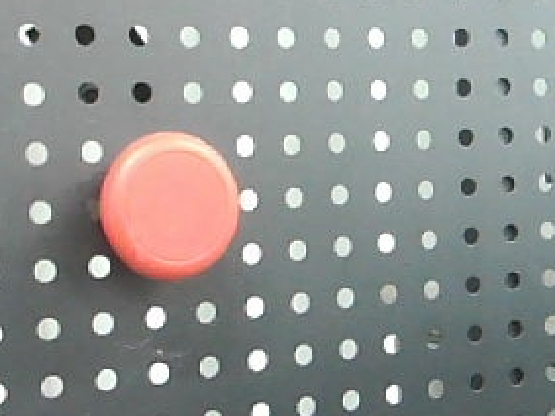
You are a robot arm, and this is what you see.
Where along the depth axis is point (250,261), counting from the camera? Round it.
Approx. 29 cm
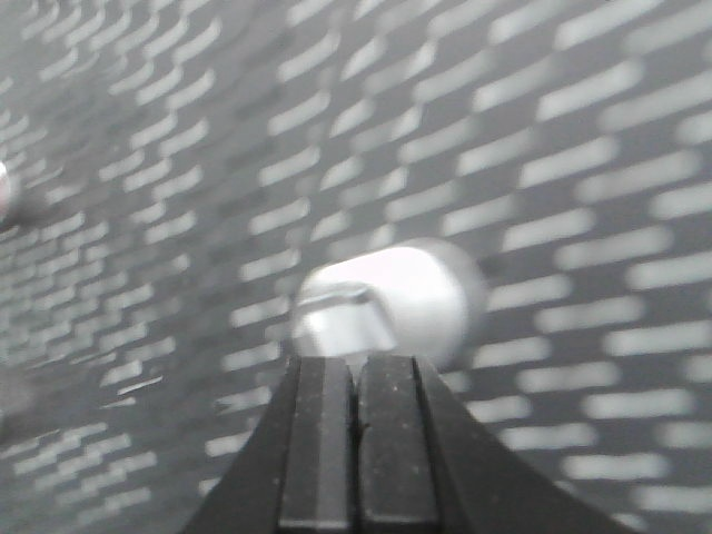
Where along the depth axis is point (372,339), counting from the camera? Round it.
Approx. 16 cm
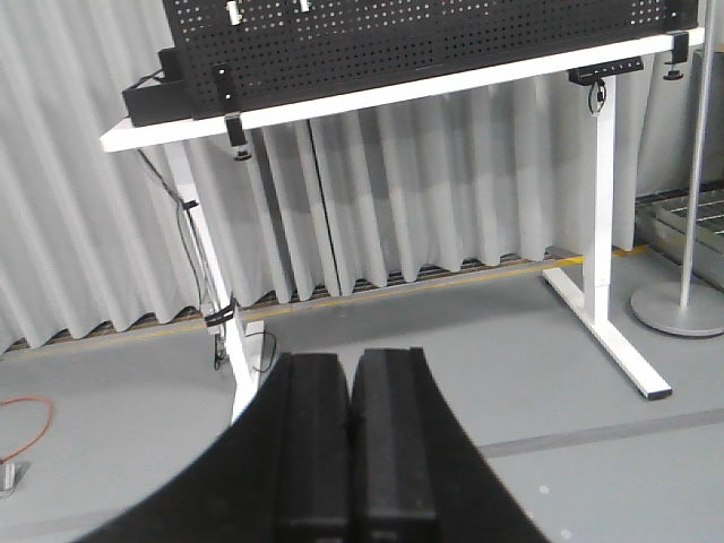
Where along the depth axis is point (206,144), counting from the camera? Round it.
Approx. 178 cm
